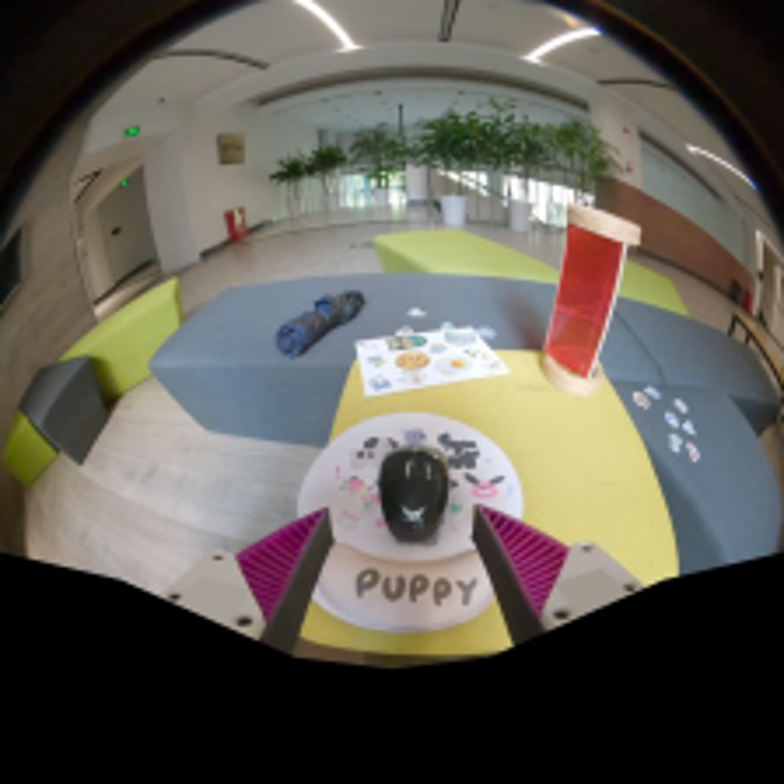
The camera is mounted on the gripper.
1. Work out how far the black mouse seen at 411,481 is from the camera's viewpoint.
Approximately 0.249 metres.
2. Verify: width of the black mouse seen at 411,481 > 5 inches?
No.
